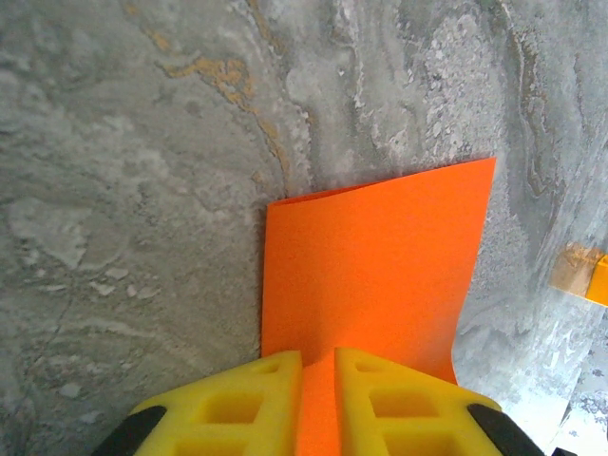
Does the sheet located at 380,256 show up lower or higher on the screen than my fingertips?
In the image, the sheet located at 380,256 appears higher than the fingertips.
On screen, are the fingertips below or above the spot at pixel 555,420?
The fingertips appear above the spot at pixel 555,420 in the shot.
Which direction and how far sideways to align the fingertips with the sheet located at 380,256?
18 millimeters right to line up with the sheet located at 380,256.
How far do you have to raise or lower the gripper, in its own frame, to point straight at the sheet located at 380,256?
For the arm to point straight at the sheet located at 380,256, its up/down shift in the gripper's frame is 21 millimeters up.
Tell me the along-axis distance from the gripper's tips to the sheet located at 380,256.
The sheet located at 380,256: 19 millimeters.
